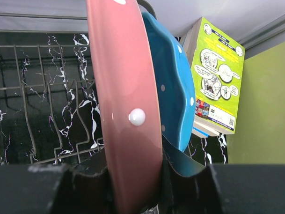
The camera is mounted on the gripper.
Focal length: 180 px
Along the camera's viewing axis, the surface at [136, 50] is 78 millimeters out.
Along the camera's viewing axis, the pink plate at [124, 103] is 74 millimeters out.
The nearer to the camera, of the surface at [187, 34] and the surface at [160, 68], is the surface at [160, 68].
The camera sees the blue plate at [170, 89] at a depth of 159 millimeters.
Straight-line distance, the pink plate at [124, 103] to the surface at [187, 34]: 366 millimeters.
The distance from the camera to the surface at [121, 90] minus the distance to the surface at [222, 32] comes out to -306 millimeters.
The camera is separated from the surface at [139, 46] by 79 millimeters.
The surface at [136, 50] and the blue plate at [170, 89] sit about 85 millimeters from each other.
